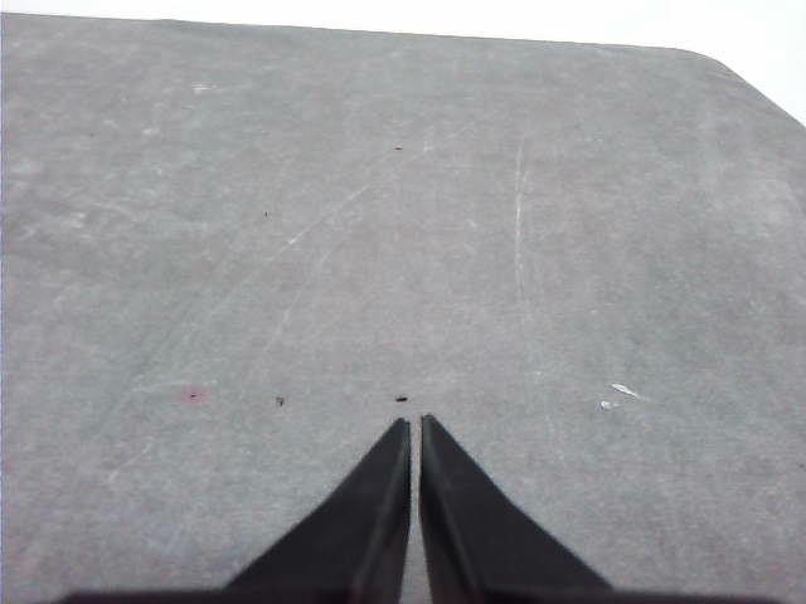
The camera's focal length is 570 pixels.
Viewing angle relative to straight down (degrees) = 49 deg
